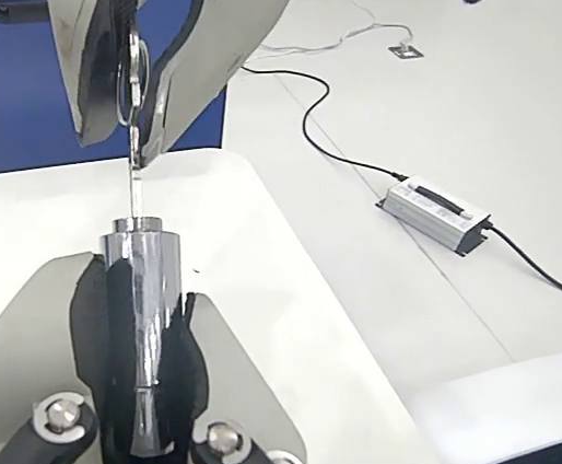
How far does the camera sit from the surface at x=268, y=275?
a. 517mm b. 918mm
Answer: a.
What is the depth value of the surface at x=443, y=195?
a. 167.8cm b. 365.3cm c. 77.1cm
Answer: a.
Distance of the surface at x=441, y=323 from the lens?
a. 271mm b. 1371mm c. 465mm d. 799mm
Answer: b.
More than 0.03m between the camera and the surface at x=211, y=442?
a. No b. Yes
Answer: b.
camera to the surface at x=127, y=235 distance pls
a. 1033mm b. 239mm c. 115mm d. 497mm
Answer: c.
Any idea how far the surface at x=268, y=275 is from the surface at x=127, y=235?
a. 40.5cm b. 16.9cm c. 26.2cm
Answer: a.
